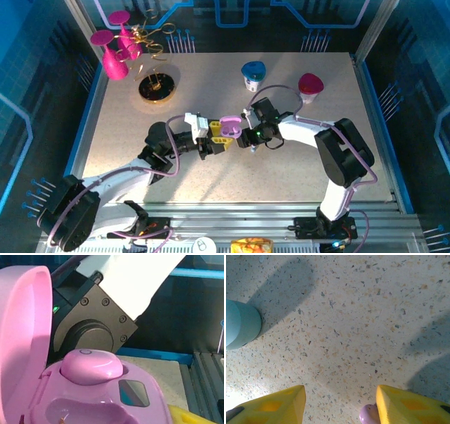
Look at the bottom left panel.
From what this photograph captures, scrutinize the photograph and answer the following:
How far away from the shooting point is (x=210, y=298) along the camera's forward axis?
2.245ft

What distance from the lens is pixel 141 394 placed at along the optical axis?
0.082 meters

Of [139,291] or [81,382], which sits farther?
[139,291]

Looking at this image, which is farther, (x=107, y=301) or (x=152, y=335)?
(x=152, y=335)

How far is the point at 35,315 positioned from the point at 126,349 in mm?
669

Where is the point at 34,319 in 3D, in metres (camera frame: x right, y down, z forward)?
(-0.027, -0.007, 0.095)

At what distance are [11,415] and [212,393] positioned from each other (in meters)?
0.560

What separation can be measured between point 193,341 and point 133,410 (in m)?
0.692

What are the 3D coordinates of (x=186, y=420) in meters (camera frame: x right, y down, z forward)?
(0.021, 0.023, 0.080)

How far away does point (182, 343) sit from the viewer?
2.427ft

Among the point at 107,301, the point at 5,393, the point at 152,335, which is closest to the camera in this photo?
the point at 5,393

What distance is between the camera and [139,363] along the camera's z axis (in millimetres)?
667

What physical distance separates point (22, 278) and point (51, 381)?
33mm

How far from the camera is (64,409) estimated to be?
75 mm

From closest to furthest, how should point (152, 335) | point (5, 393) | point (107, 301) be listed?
point (5, 393), point (107, 301), point (152, 335)

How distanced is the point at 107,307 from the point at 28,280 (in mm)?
145

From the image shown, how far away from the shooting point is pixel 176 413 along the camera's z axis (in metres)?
0.082

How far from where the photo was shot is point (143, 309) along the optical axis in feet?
0.759

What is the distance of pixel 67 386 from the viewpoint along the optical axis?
0.268 ft

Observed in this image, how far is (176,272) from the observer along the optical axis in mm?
667

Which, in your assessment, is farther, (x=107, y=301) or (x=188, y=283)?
(x=188, y=283)

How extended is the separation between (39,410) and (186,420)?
0.135 feet

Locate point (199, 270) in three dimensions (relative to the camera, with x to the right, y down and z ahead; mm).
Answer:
(208, -165, 660)
